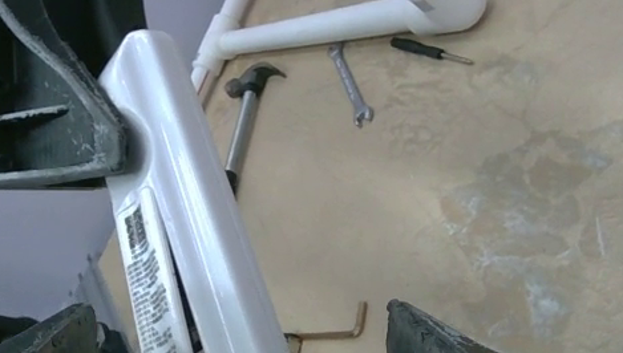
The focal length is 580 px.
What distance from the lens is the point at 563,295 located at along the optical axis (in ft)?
0.86

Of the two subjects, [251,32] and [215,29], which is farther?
[215,29]

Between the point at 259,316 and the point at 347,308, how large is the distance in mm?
215

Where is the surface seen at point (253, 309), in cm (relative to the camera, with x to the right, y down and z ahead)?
(-1.6, 3.6, 15.1)

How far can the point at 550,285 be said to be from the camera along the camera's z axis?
26.9 cm

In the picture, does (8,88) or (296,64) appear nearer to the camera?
(8,88)

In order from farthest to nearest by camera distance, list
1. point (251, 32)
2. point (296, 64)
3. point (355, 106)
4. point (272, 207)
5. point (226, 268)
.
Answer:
point (251, 32) → point (296, 64) → point (272, 207) → point (355, 106) → point (226, 268)

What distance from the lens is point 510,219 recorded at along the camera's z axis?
0.981 feet

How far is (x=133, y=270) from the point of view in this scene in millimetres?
169

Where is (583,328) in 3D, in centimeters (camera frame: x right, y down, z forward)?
(11.3, 6.4, 25.0)

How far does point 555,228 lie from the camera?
279 millimetres

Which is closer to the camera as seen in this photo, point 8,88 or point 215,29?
point 8,88

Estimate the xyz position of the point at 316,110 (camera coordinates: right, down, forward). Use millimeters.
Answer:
(3, -53, 481)

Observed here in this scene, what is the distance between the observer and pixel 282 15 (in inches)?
24.10

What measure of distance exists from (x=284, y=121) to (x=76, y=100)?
1.109 feet

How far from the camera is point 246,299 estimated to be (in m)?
0.15

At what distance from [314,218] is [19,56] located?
0.25 meters

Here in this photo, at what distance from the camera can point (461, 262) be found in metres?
0.31

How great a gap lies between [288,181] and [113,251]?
1.146ft

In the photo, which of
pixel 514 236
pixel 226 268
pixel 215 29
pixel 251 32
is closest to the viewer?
pixel 226 268

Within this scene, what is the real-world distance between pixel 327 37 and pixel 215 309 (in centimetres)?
36.9

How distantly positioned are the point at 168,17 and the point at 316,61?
0.31m

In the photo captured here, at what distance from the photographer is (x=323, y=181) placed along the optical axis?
0.43 meters
